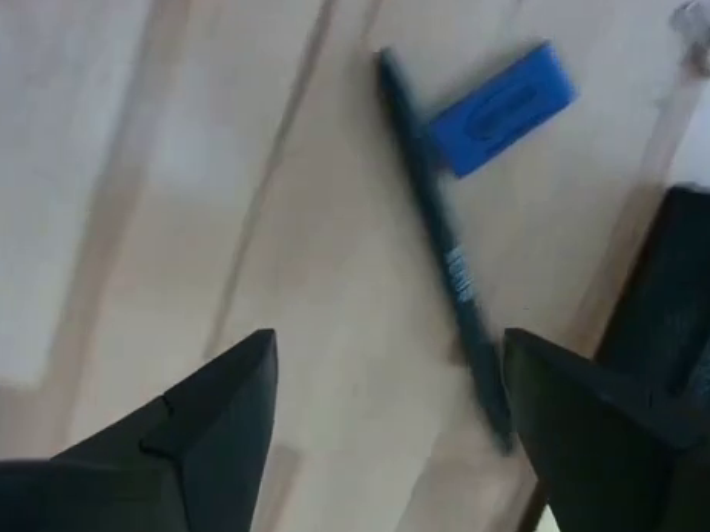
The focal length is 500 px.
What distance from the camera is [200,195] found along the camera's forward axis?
14.9cm

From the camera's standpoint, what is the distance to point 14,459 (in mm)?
156

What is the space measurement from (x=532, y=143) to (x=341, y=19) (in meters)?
0.07

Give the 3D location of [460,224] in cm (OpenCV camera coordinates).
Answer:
(3.6, -1.4, 16.9)

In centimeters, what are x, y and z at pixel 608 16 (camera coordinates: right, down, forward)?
(8.5, -8.4, 16.6)

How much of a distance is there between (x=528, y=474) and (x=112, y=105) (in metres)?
0.19

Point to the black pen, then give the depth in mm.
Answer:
(447, 247), 167 mm

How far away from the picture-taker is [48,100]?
13.6 cm

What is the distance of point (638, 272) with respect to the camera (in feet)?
0.60

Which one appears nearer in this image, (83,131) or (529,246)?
(83,131)

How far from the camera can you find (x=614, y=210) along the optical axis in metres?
0.18

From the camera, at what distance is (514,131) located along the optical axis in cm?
16.2

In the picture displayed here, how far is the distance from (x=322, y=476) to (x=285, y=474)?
1.3 centimetres

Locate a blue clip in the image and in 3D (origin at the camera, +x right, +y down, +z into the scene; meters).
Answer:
(499, 108), at (0.046, -0.050, 0.159)

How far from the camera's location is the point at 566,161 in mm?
173

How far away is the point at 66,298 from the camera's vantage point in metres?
0.15

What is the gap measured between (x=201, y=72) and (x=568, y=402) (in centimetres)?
12.7

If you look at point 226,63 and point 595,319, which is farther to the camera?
point 595,319
